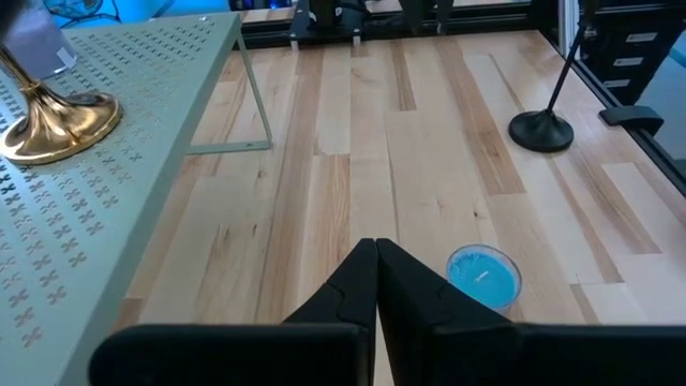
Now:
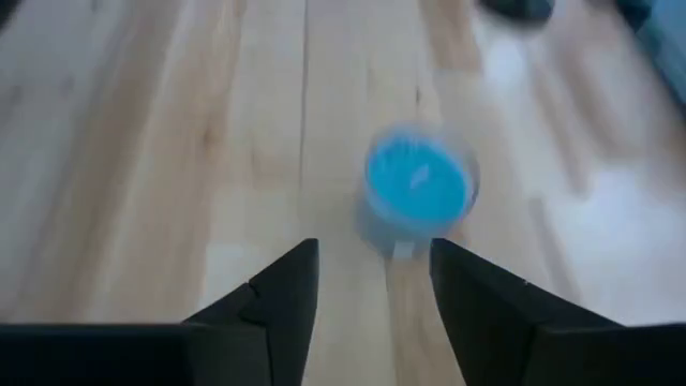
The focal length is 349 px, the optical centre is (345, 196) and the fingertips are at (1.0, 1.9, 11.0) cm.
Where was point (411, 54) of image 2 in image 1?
[466, 185]
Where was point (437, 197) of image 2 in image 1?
[496, 289]
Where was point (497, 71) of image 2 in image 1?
[534, 190]
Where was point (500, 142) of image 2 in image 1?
[542, 244]
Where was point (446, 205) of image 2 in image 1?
[503, 293]
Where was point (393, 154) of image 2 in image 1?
[463, 264]
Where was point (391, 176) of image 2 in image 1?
[464, 276]
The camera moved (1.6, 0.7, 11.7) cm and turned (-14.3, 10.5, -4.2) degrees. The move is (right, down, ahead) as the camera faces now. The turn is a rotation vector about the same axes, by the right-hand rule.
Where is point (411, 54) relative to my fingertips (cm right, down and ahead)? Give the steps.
Match in image 1: (466, 185)
Lens distortion: small
Corrected for the turn = (466, 185) rotated by (14.3, -10.5, 4.2) degrees = (404, 104)
Disparity in y = 104 - 54 = 50 px
Pixels from centre = 104 - 196 = -92 px
Depth = (focal length × move down - pixels from centre × move ahead) / disparity = (349 × 0.7 - (-92) × 11.7) / 50 = (244.3 - (-1076.4)) / 50 = 1320.7 / 50 = 26.4 cm
Right of the camera = (x - centre x) × depth / focal length = (411 - 345) × 26.4 / 349 = 5.0 cm
Down from the camera = (y - centre y) × depth / focal length = (54 - 196) × 26.4 / 349 = -10.7 cm
From the fingertips = (right, down, depth) - fingertips = (5.0, -10.7, 26.4) - (1.0, 1.9, 11.0) = (4.0, -12.6, 15.4) cm
Between the fingers? no
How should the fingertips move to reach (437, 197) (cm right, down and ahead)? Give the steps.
Match in image 1: (496, 289)
Lens distortion: small, but the shift is too small to rely on once the turn is undone
Estimated depth ≈ 16.1 cm
Right of the camera = (x - centre x) × depth / focal length = (437 - 345) × 16.1 / 349 = 4.2 cm
Down from the camera = (y - centre y) × depth / focal length = (197 - 196) × 16.1 / 349 = 0.0 cm
From the fingertips = (right, down, depth) - fingertips = (4.2, 0.0, 16.1) - (1.0, 1.9, 11.0) = (3.2, -1.9, 5.1) cm
Between the fingers? no
